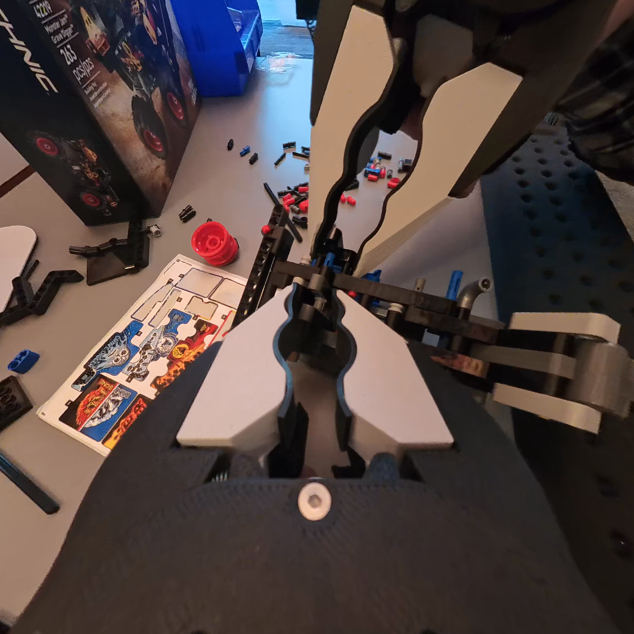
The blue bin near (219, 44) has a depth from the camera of 35.1 centimeters.
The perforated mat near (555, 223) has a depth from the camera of 21.5 centimeters.
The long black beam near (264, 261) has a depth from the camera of 15.3 centimeters.
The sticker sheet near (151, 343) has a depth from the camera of 19.2 centimeters.
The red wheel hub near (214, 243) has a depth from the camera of 22.3 centimeters.
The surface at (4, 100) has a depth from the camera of 17.6 centimeters.
